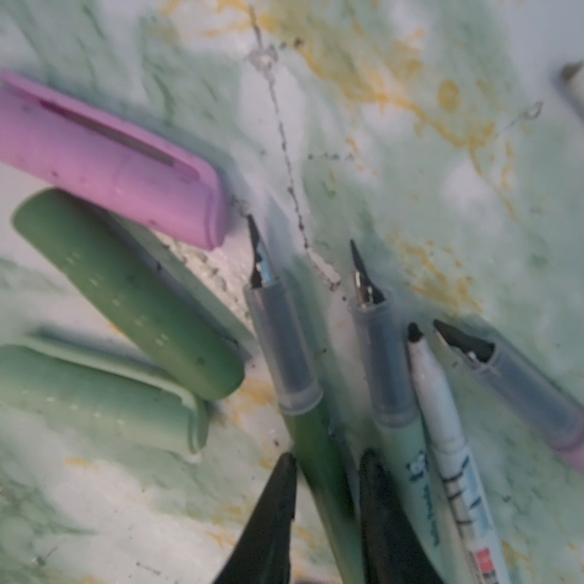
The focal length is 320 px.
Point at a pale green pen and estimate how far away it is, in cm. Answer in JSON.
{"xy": [384, 355], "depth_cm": 7.6}
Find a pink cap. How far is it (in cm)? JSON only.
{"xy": [77, 151], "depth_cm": 6.5}
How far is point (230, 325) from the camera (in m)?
0.086
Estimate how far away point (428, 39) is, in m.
0.064
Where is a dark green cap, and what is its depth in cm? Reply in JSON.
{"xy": [132, 294], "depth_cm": 7.4}
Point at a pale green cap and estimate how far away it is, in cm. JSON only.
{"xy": [96, 393], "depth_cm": 8.8}
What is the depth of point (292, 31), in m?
0.065
